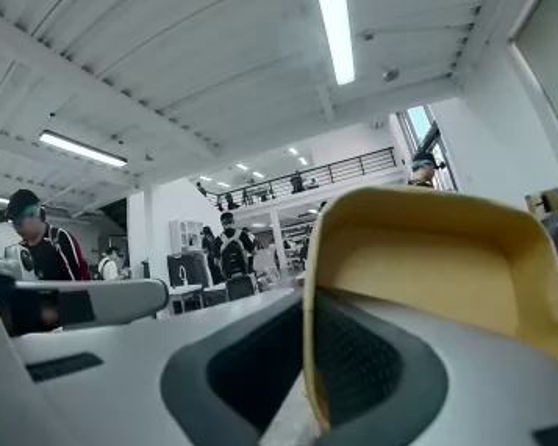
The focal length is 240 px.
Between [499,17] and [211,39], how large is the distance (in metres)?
2.672

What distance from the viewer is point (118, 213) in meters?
5.072

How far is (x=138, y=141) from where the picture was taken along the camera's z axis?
2.902 meters

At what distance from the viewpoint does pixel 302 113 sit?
2.927 m

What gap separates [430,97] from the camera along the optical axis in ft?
7.998

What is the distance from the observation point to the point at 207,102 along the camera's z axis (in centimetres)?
238.4

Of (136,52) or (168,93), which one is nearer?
(136,52)

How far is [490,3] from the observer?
3.384ft

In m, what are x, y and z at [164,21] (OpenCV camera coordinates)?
(-0.898, -1.404, 1.270)

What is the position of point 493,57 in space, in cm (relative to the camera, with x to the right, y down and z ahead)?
(216.4, -158.2, 141.9)

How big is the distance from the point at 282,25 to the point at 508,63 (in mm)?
2206

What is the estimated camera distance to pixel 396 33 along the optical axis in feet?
5.295

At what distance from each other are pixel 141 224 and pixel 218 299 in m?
2.191

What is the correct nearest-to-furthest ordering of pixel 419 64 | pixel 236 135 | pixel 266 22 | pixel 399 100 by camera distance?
pixel 266 22, pixel 419 64, pixel 399 100, pixel 236 135

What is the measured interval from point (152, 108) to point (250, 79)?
1.165m

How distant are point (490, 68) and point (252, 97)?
2.704 meters

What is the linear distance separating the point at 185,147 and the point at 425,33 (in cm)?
344.3

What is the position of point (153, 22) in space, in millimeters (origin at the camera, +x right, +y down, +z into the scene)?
(-981, -1388, 1260)

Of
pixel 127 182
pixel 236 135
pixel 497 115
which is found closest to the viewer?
pixel 497 115

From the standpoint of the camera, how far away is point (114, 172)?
3764 mm

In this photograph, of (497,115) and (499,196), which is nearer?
(497,115)

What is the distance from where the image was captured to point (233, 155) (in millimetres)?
3482

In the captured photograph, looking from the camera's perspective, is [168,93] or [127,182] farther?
[127,182]
